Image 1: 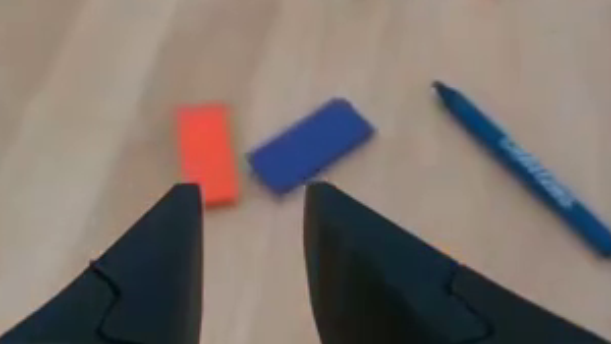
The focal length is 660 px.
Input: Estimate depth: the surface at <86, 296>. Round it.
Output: 7 cm.
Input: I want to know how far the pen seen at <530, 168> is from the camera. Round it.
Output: 26 cm.
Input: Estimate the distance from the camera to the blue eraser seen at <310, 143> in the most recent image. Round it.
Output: 26 cm.
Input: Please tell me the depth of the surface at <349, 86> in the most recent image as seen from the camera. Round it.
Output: 28 cm.
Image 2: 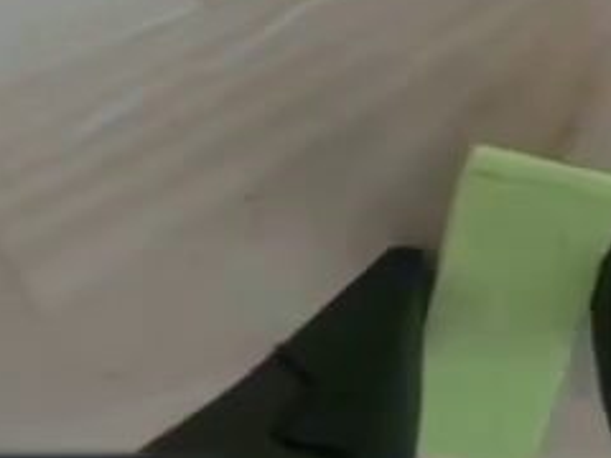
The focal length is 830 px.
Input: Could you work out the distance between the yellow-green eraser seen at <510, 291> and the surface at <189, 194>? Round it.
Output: 4 cm.
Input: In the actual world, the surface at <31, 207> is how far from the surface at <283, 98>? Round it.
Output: 4 cm.
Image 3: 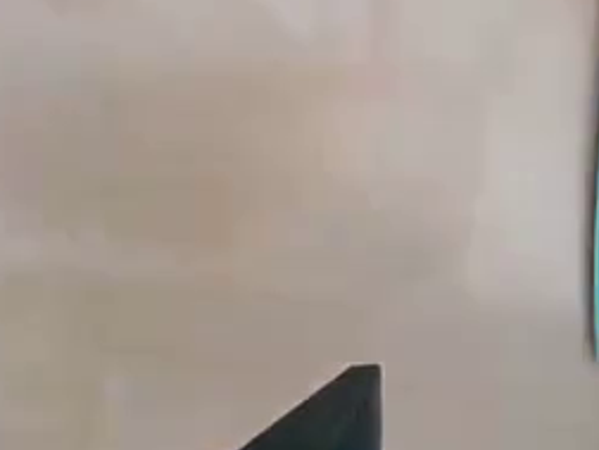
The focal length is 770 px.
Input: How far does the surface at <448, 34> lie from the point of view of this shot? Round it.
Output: 16 cm.
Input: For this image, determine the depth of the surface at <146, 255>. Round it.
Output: 15 cm.
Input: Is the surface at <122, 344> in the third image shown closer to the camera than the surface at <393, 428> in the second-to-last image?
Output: Nope.
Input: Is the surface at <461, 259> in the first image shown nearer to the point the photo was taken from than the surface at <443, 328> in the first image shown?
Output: Nope.
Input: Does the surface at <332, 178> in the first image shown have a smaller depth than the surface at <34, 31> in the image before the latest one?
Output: Nope.
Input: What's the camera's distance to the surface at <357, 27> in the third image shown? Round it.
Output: 15 cm.
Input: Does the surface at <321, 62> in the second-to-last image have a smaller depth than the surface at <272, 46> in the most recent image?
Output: Yep.
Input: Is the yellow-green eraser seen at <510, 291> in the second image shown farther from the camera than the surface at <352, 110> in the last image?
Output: Nope.
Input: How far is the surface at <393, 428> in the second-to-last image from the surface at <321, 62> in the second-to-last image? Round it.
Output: 4 cm.
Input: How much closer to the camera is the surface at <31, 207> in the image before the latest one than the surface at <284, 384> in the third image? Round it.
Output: 5 cm.
